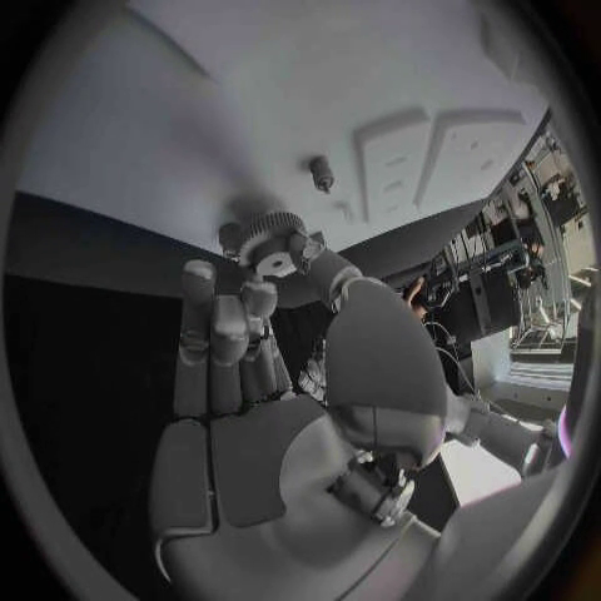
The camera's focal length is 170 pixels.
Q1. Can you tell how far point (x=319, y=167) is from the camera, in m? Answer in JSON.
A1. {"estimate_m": 0.095}

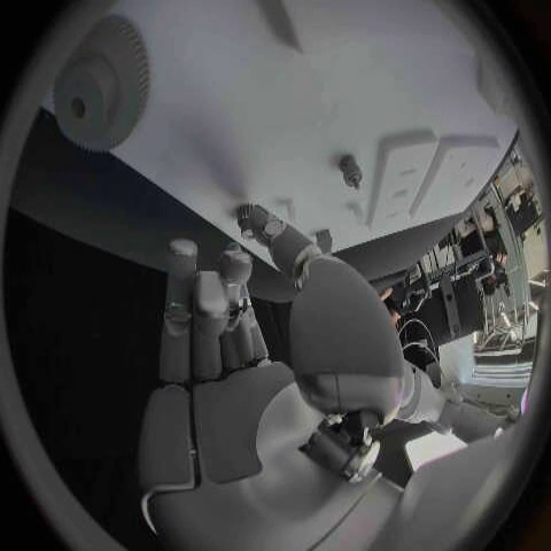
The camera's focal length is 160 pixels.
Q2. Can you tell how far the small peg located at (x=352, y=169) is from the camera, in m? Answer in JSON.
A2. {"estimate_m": 0.091}

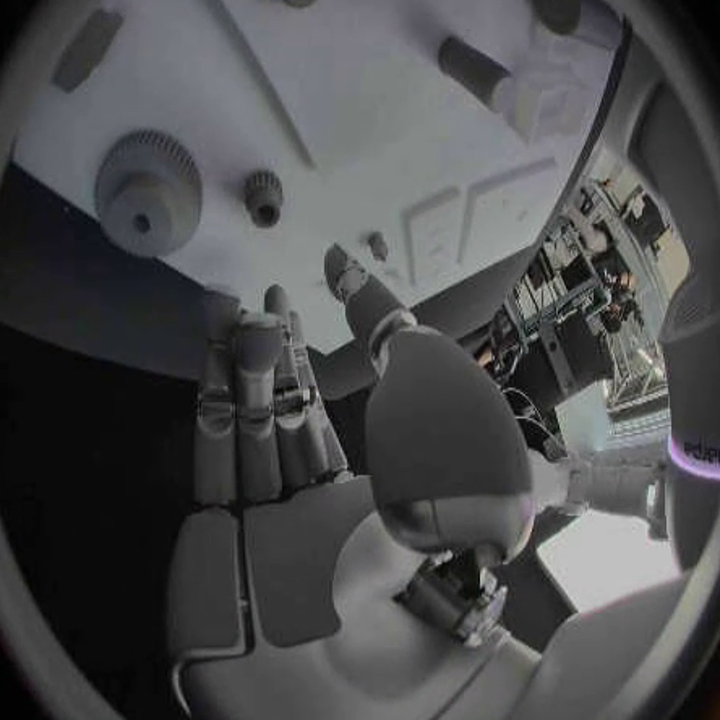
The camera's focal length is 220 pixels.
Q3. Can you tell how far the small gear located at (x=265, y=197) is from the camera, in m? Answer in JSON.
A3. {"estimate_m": 0.093}

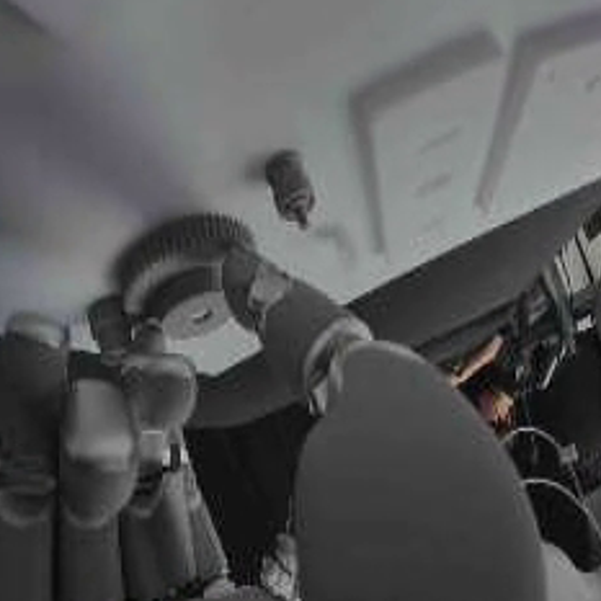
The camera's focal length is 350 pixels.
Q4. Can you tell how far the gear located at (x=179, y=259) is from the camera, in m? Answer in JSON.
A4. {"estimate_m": 0.120}

